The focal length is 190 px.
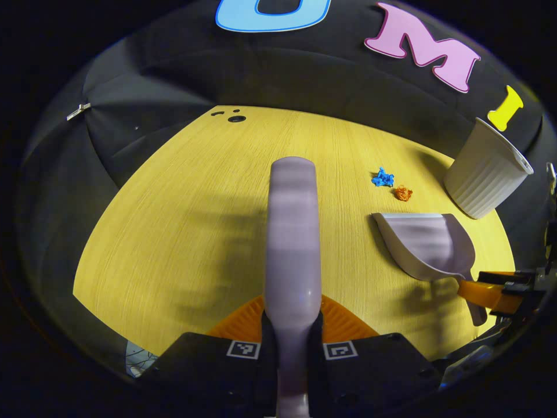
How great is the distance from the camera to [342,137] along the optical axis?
1.504ft

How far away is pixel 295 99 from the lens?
0.50m

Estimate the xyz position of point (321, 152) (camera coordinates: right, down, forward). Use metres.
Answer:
(0.097, -0.147, 0.403)

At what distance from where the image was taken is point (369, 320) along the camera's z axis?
0.18 metres

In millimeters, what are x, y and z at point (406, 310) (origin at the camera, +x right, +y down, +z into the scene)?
(180, 164, 179)

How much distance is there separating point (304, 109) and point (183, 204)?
1.651ft

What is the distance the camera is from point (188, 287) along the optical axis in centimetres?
19.9

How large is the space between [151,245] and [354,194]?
0.36 meters

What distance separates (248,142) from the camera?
16.41 inches

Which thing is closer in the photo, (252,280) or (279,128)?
(252,280)

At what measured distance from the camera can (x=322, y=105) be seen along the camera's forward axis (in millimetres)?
496

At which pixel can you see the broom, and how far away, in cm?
[293,232], 11.3 cm

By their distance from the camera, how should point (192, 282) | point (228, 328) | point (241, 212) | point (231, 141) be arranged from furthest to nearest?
point (231, 141) → point (241, 212) → point (192, 282) → point (228, 328)

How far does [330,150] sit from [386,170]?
146 millimetres

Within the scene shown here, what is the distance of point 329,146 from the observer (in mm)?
423

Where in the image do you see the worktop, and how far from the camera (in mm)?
(180, 232), 252 mm

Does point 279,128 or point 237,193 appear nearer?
point 237,193

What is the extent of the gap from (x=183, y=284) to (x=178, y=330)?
0.07 meters

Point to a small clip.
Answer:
[78, 111]

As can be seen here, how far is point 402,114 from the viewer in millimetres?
422
